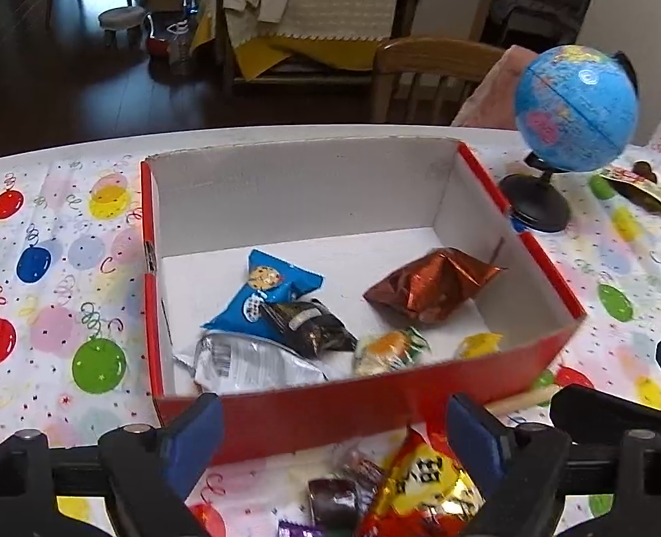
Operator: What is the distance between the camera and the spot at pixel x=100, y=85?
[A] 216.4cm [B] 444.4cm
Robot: [A] 216.4cm
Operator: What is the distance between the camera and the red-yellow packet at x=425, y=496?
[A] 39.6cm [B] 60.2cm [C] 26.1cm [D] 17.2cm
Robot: [C] 26.1cm
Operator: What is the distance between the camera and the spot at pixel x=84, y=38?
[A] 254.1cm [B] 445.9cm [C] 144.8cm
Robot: [A] 254.1cm
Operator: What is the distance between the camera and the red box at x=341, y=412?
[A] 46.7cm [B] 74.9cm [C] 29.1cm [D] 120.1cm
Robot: [C] 29.1cm
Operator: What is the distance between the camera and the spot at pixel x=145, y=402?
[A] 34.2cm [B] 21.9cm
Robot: [A] 34.2cm
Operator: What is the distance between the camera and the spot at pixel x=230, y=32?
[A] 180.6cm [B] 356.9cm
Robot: [A] 180.6cm
